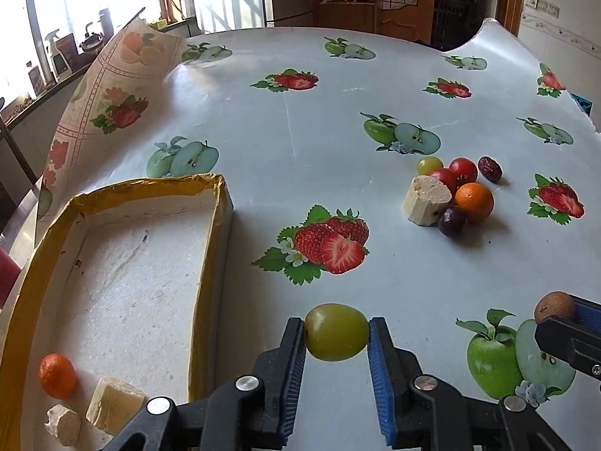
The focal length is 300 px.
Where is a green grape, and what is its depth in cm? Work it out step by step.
Pixel: (335, 331)
Opposite edges: (305, 332), (368, 332)
Apparent size = 368 - 305 = 63 px
Physical size ≈ 2.5 cm
Distance from the camera = focal length * physical size / apparent size = 300 * 2.5 / 63 = 11.9 cm
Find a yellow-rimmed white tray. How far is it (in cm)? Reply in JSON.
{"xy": [108, 271], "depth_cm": 21.3}
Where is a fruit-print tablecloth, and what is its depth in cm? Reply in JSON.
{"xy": [350, 102], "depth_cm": 34.7}
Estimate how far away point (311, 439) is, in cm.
14.1
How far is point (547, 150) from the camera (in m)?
0.309
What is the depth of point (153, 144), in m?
0.300
